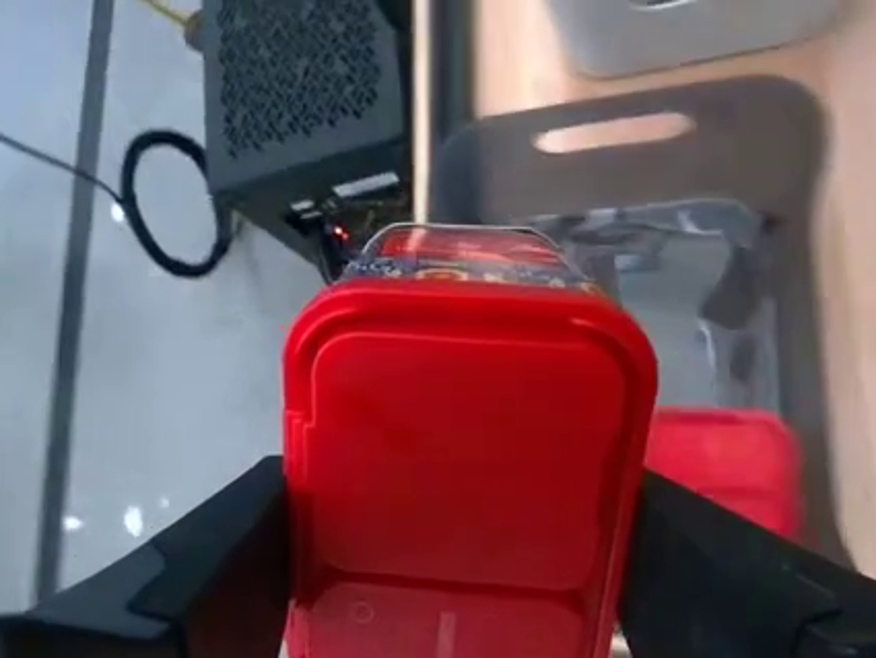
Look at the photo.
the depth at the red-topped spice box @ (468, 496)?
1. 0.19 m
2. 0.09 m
2

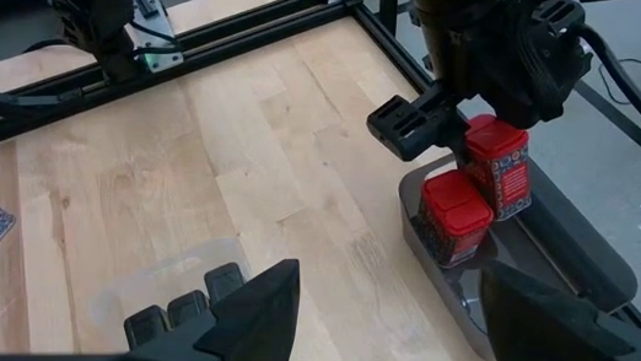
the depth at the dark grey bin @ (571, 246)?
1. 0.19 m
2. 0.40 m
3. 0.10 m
2

